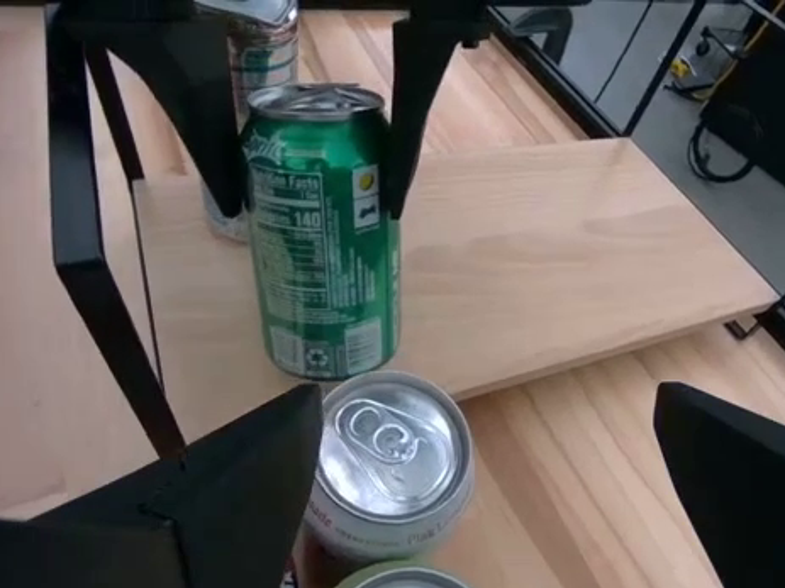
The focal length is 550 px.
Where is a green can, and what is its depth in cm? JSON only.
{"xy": [324, 234], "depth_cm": 21.3}
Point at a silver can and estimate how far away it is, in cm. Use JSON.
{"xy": [392, 488], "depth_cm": 18.0}
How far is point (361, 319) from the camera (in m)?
0.248
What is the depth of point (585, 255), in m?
0.386
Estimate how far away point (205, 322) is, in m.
0.289
